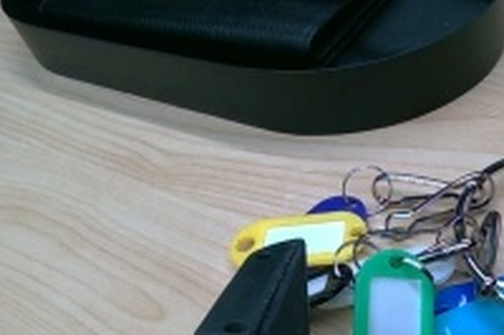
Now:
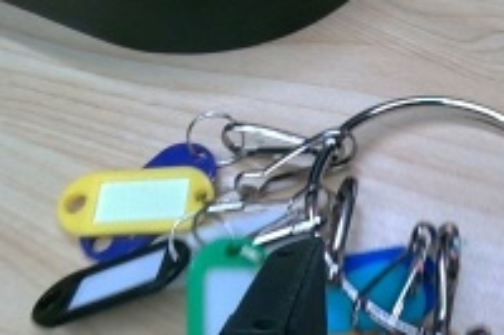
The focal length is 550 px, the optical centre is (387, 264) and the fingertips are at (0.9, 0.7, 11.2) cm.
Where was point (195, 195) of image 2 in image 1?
[350, 232]
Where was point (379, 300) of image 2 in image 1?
out of view
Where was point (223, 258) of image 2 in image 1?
[387, 270]
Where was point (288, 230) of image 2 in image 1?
[441, 251]
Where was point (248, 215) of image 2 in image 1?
[400, 246]
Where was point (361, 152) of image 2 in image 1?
[497, 199]
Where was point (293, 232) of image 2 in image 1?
[445, 252]
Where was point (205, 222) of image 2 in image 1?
[363, 252]
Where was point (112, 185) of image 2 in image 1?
[276, 229]
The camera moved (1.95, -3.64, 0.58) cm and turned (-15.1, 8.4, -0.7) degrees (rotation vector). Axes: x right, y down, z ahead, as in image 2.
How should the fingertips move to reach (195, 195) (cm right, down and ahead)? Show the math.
Match in image 1: (350, 232)
Lens distortion: small
With the camera's turn undone = (350, 232) rotated by (15.1, -8.4, 0.7) degrees = (264, 77)
Shift in y = 77 − 195 = -118 px
Pixels from centre = 77 − 264 = -187 px
Depth = (focal length × move down − pixels from centre × move ahead) / shift = (550 × (-3.64) − (-187) × 0.58) / (-118) = (-2002 − (-108.46)) / (-118) = -1893.54 / (-118) = 16.0 cm
Right of the camera = (x − centre x) × depth / focal length = (195 − 387) × 16.0 / 550 = -5.6 cm
Down from the camera = (y − centre y) × depth / focal length = (195 − 264) × 16.0 / 550 = -2.0 cm
Offset = (right, down, depth) − fingertips = (-5.6, -2.0, 16.0) − (0.9, 0.7, 11.2) = (-6.5, -2.7, 4.8) cm
Would closing now pinch that exact spot? no
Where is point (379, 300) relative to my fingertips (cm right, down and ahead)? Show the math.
Match in image 1: out of view, so can't triangulate
Depth by eye ≈ 14.4 cm
Right of the camera = (x − centre x) × depth / focal length = (379 − 387) × 14.4 / 550 = -0.2 cm
Down from the camera = (y − centre y) × depth / focal length = (300 − 264) × 14.4 / 550 = 0.9 cm
Offset = (right, down, depth) − fingertips = (-0.2, 0.9, 14.4) − (0.9, 0.7, 11.2) = (-1.1, 0.2, 3.2) cm
Would closing now pinch that exact spot? no
